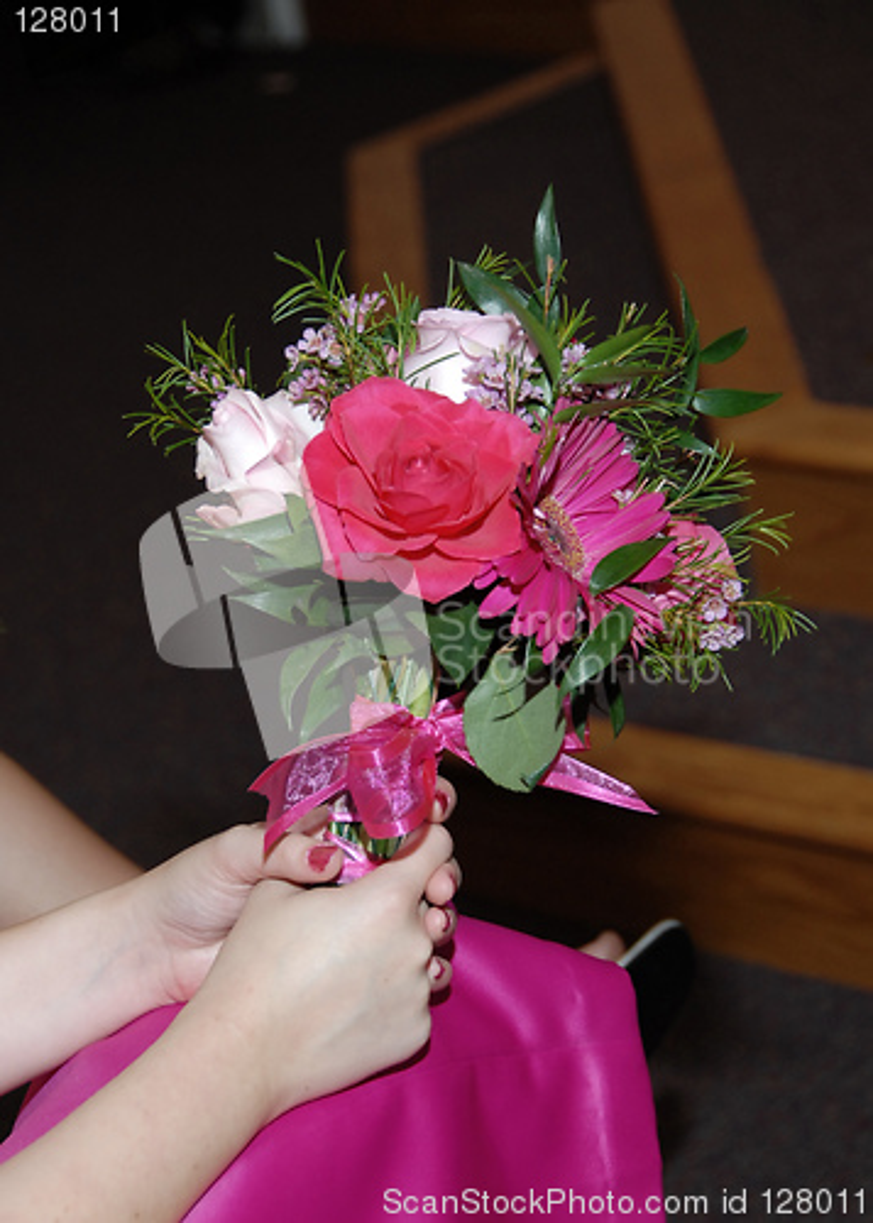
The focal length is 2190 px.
The 3D distance between the pink ribbon seen at x=399, y=771 and the black sandal seen at x=661, y=977 comes to 39.6 centimeters.
The width across the bouquet of flowers works out to 21.5 centimeters.
The estimated length of the pink gerbera daisy is 9.0 centimeters.
The camera is separated from the black sandal by 120.2 centimeters.
